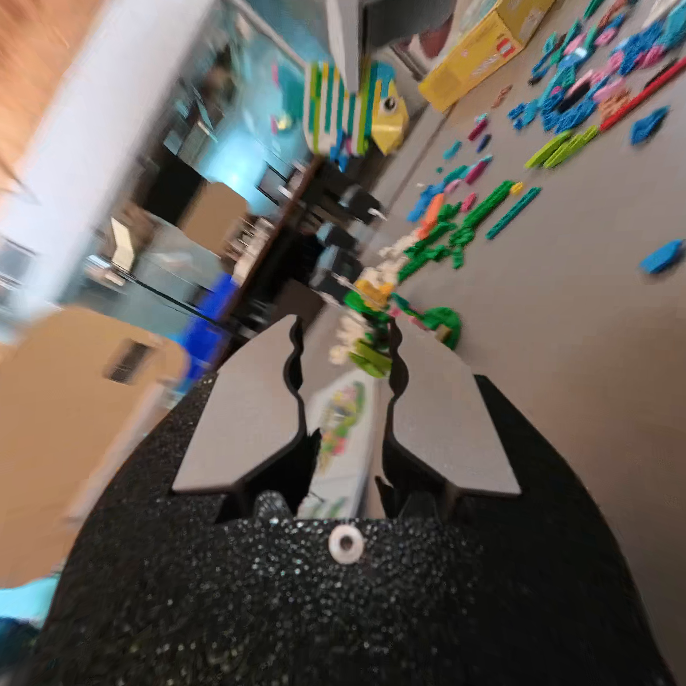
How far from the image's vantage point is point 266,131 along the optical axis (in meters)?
3.391

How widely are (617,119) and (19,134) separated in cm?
449.7

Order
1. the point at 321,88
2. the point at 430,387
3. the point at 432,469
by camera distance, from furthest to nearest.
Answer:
1. the point at 321,88
2. the point at 430,387
3. the point at 432,469

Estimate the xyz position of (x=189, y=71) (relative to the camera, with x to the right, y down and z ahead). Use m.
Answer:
(-1.619, -2.857, 3.079)

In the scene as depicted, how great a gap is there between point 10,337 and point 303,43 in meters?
4.989

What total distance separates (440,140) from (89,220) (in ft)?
13.208

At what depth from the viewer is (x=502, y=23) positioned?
36.2 centimetres

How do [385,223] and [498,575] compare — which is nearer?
[498,575]

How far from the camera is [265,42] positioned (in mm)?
3173

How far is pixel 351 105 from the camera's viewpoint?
0.505 feet

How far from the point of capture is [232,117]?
3.284 m

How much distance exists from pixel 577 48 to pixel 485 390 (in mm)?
367

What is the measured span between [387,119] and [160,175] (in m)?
1.588

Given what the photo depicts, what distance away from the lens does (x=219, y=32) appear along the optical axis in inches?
120.11

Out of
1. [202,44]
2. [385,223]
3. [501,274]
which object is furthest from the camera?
[202,44]

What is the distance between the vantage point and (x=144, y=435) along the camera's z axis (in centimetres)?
43.2

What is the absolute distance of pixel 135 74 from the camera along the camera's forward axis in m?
2.896

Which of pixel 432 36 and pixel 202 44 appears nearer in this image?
pixel 432 36

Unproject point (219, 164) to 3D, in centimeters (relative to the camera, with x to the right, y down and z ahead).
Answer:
(-141.3, -205.8, 337.3)

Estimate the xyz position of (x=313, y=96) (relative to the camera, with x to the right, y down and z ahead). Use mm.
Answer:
(-16, -132, 157)

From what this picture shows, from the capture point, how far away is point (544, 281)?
0.182m

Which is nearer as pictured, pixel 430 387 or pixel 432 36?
pixel 430 387

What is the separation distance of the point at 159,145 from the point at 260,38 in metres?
1.585
